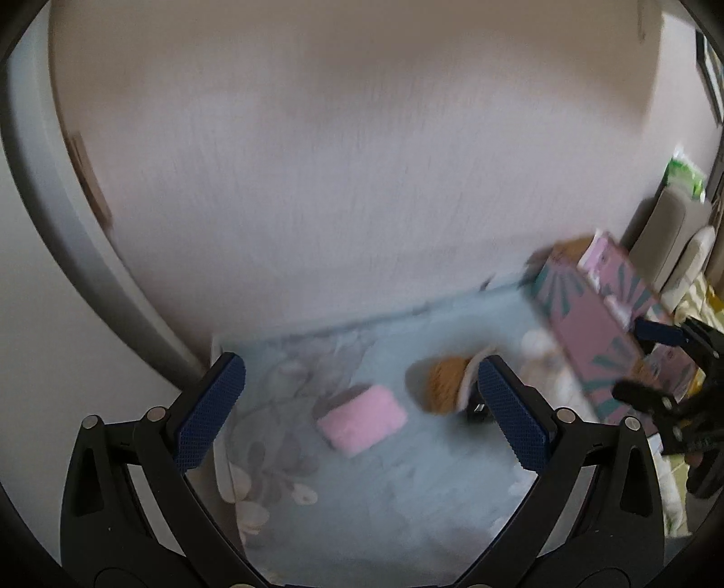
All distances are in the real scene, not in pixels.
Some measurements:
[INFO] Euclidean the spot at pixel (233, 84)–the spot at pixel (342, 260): 0.208m
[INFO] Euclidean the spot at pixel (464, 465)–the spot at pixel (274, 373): 0.236m
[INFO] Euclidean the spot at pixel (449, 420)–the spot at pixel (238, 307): 0.273m
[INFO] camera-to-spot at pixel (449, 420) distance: 0.267m
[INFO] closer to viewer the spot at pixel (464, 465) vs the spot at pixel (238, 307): The spot at pixel (464, 465)
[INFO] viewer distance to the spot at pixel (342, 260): 0.304m
